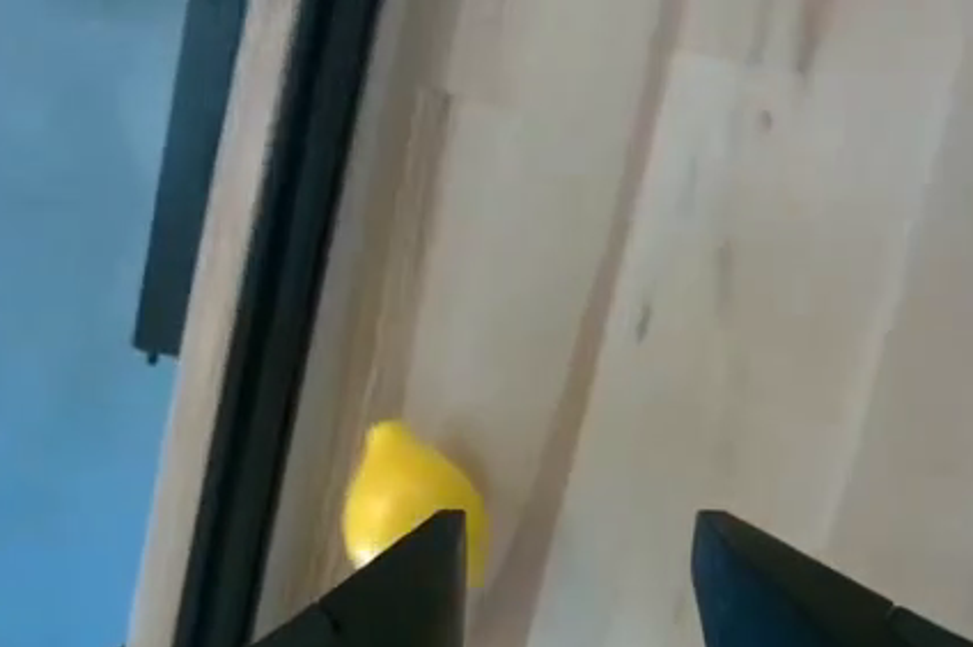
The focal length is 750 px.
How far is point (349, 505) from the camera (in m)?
0.246
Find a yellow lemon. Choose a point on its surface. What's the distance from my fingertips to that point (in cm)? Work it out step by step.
Where the fingertips would meet: pixel (596, 550), depth ~ 11.0 cm
Yellow lemon: pixel (411, 485), depth ~ 23.6 cm
Forward = object depth - fingertip depth = 23.6 - 11.0 = 12.6 cm
Right of the fingertips ~ -4.7 cm
Down from the fingertips ~ 0.1 cm
Total distance = sqrt(forward**2 + right**2 + down**2) = sqrt(12.6**2 + (-4.7)**2 + 0.1**2) = 13.4 cm
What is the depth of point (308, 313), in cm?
24.4
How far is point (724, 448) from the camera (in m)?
0.239
